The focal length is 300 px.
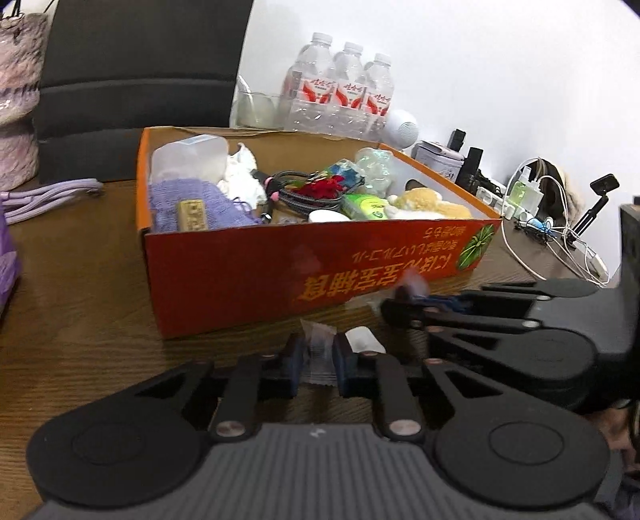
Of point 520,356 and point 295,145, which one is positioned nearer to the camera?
point 520,356

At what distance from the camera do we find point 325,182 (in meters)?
0.295

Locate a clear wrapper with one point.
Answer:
[318, 351]

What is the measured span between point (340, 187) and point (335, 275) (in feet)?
0.522

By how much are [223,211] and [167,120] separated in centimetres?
16.1

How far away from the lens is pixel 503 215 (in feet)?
1.858

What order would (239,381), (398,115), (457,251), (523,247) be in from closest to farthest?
(239,381)
(457,251)
(523,247)
(398,115)

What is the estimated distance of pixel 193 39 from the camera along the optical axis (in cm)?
24.4

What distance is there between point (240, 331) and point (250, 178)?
187mm

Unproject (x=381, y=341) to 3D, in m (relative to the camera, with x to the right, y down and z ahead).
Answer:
(0.042, 0.048, 0.192)

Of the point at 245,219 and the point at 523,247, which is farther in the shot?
the point at 523,247

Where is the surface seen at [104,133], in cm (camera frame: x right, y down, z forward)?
(-25.0, -15.7, 25.5)

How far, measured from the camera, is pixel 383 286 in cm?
22.4

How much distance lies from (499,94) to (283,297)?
2.798ft

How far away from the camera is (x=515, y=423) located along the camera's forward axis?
52 mm

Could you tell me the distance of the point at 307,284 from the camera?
0.579ft

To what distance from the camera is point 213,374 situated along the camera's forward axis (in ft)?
0.287

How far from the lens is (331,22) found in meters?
0.377
